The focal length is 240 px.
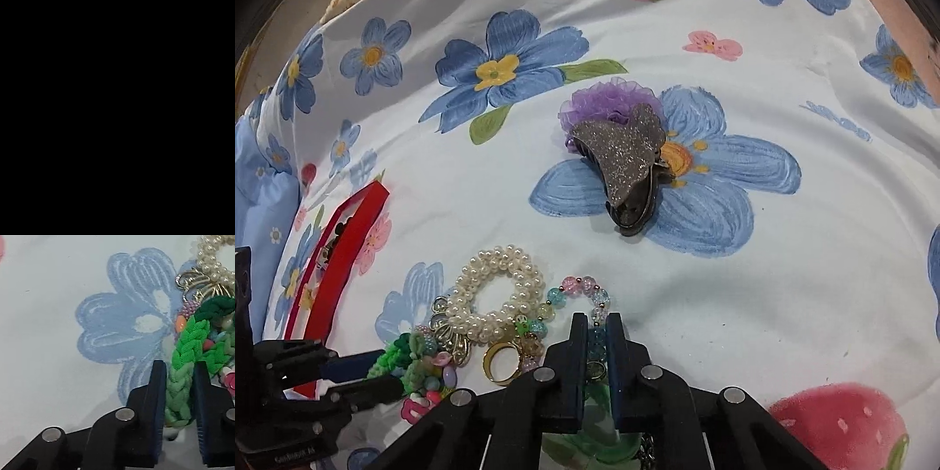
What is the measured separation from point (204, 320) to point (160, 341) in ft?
0.10

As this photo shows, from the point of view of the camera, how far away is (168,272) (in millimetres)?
150

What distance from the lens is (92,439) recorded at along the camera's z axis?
7.6cm

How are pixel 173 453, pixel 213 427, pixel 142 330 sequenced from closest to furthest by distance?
pixel 213 427 → pixel 173 453 → pixel 142 330

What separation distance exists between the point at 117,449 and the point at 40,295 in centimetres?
10.7

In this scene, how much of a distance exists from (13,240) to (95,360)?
109mm

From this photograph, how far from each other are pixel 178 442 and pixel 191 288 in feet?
0.31

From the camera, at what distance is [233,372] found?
0.13 metres

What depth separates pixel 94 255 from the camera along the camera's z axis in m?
0.15

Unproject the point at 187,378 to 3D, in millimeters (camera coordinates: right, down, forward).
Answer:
(34, 13, 115)

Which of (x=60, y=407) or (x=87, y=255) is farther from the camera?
(x=87, y=255)

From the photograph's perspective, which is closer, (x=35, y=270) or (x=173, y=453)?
(x=173, y=453)

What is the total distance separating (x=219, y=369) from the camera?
129 mm

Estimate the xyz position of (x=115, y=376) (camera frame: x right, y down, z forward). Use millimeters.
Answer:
(-2, 13, 133)

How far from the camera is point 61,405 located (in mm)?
128

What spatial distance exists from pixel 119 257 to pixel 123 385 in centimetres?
8.2

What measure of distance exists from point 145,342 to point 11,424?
0.09 meters

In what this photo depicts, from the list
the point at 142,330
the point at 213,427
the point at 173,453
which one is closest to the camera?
the point at 213,427

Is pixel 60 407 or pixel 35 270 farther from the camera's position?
pixel 35 270

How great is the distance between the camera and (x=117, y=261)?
0.494 feet

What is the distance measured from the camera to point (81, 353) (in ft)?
0.45

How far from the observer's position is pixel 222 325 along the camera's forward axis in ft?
0.41

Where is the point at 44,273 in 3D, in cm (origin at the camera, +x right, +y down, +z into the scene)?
(-5.0, -4.9, 14.8)
